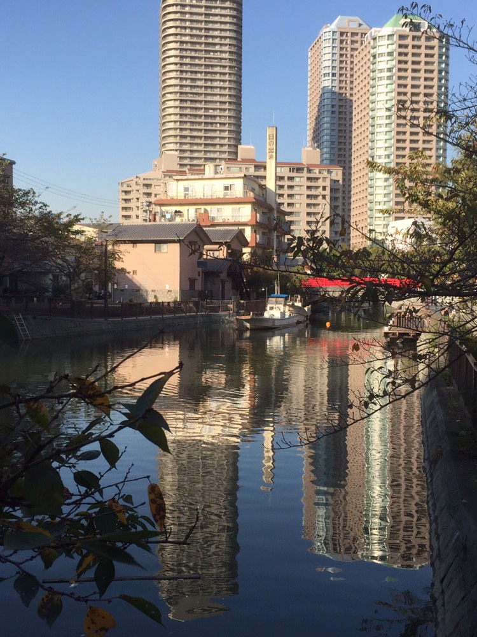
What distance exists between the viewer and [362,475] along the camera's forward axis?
11164 millimetres

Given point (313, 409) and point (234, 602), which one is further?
point (313, 409)

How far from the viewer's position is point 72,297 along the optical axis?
152 ft

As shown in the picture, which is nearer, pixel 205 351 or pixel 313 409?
pixel 313 409

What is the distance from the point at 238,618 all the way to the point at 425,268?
11.9 feet

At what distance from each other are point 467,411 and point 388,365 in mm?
15289

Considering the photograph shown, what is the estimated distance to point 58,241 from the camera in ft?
117

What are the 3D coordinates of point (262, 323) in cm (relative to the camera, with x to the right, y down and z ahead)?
(156, 35, 4712)

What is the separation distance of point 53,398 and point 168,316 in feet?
144

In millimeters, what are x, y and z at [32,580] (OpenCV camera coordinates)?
(-577, 734, 2016)

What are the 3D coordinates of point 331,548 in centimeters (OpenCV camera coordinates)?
(106, 261, 816)

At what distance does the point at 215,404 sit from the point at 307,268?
38.9 ft

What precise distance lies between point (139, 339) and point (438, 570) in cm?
3117

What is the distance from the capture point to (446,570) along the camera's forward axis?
6.44m

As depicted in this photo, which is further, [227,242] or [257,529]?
[257,529]

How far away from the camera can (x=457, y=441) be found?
946 cm

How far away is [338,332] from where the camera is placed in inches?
1797

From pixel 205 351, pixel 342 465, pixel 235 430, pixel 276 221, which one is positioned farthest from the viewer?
pixel 205 351

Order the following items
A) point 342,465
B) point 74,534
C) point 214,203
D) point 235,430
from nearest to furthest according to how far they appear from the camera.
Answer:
point 74,534 → point 342,465 → point 235,430 → point 214,203

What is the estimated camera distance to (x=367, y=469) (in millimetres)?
11547

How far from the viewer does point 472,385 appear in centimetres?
1098

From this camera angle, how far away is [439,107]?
7.32 meters

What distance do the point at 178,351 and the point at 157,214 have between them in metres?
41.3
